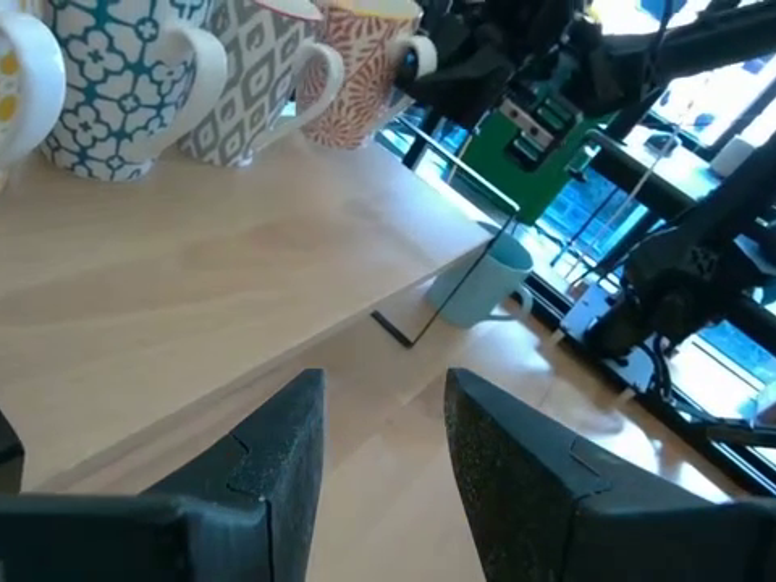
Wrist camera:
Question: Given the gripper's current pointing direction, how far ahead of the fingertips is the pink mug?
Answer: 27cm

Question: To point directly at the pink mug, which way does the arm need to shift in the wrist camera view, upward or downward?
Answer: Up

